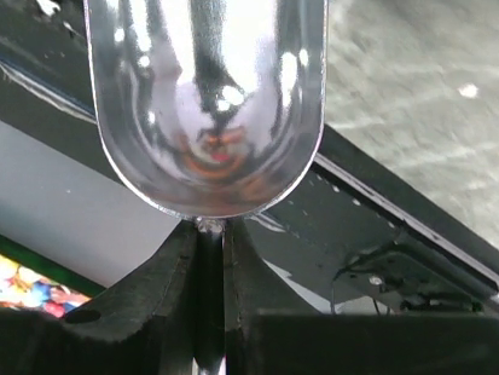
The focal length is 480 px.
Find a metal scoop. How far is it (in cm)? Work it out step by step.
Pixel: (201, 38)
Opposite edges: (88, 49), (325, 49)
Size in the image = 325 - 88 = 237 px
Actual size ≈ 6.0 cm
Depth = focal length * actual size / size in the image = 480 * 6.0 / 237 = 12.2 cm
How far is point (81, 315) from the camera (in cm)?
7.0
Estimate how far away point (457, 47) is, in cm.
23.9
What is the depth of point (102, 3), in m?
0.115
